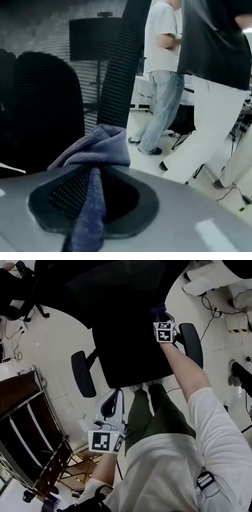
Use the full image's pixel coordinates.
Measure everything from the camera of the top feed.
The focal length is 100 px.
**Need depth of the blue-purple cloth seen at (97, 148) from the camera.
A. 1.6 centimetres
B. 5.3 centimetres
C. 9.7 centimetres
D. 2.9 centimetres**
C. 9.7 centimetres

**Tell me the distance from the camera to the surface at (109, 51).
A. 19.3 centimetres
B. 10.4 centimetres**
B. 10.4 centimetres

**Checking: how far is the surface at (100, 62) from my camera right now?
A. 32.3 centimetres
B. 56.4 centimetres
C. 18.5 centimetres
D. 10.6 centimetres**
D. 10.6 centimetres

